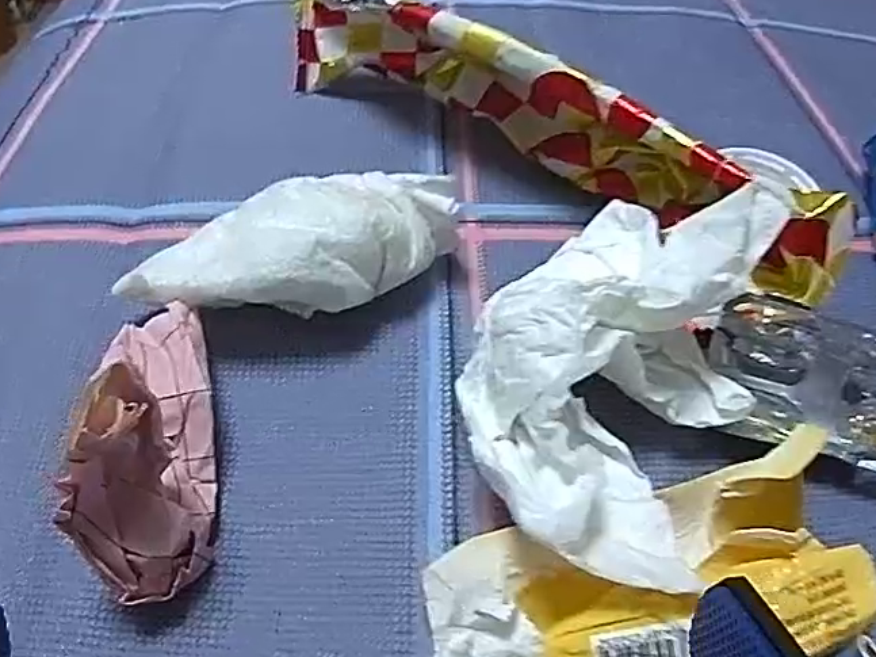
<question>For the longest reach from an image edge to the red-and-gold wrapper, should the arm enter from the right or left edge?</question>
<answer>left</answer>
<question>If a vertical line swept across the image from right to left, which would it hit last: the white tissue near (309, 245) or the red-and-gold wrapper?</question>
<answer>the white tissue</answer>
